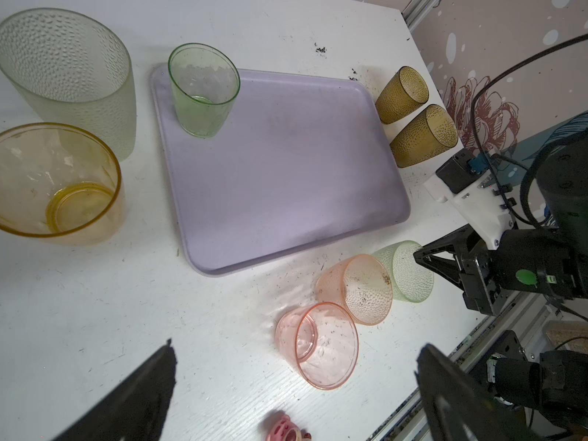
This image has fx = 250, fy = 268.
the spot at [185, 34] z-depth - 14.2 inches
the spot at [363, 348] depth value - 13.8 inches
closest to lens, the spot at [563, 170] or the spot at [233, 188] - The spot at [563, 170]
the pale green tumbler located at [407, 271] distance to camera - 12.5 inches
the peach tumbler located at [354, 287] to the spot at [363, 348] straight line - 3.3 inches
